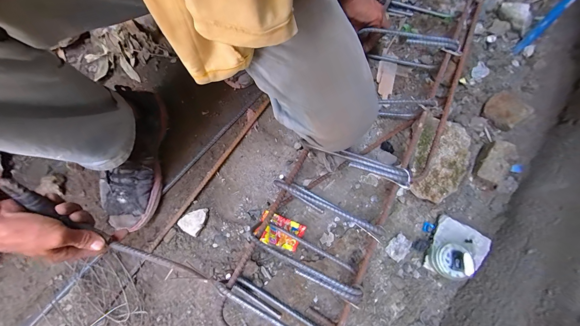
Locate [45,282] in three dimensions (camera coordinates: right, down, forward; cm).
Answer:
(-46.6, 22.7, 48.4)

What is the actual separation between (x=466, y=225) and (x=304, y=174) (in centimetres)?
31.7

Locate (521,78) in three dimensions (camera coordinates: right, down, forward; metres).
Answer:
(0.533, -0.196, 0.585)

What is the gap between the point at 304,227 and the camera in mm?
503

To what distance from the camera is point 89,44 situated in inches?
24.31

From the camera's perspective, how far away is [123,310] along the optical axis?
0.443 meters

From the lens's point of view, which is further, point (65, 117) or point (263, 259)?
point (263, 259)

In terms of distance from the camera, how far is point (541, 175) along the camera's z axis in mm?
465

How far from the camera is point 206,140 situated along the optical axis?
1.865 ft

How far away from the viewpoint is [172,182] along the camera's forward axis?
544 mm

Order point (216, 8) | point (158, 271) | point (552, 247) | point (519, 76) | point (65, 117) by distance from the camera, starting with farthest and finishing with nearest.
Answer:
1. point (519, 76)
2. point (158, 271)
3. point (552, 247)
4. point (65, 117)
5. point (216, 8)

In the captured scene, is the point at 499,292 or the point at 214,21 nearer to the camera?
the point at 214,21

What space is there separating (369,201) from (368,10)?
392 millimetres

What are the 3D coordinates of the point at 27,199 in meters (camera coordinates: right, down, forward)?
(-0.336, 0.047, 0.325)

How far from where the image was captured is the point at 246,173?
0.549 meters

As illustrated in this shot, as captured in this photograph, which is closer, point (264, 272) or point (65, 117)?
point (65, 117)

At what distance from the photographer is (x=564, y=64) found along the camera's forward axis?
22.65 inches

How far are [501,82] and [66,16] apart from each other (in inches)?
30.66

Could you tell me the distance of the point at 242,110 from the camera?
1.932ft

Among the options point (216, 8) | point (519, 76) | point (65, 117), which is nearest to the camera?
point (216, 8)

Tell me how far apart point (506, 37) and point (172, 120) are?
0.837 meters

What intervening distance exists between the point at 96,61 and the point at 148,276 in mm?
494

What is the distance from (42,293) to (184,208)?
0.973 feet
